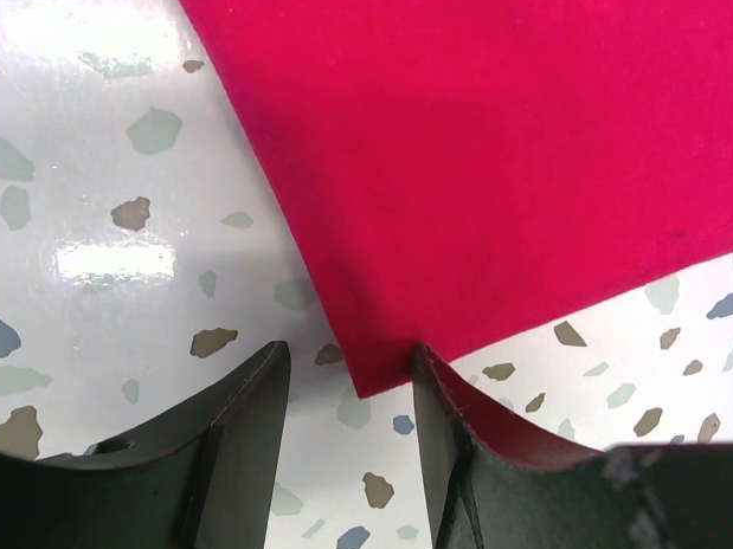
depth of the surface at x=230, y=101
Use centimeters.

12.5 cm.

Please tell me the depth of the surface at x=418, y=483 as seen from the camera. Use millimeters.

184 mm.

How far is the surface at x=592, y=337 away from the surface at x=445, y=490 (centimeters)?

12.3 cm.

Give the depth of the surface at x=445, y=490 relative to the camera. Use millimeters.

84 mm.

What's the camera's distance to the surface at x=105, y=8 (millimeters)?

113 mm.

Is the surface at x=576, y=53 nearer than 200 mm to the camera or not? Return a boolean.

True

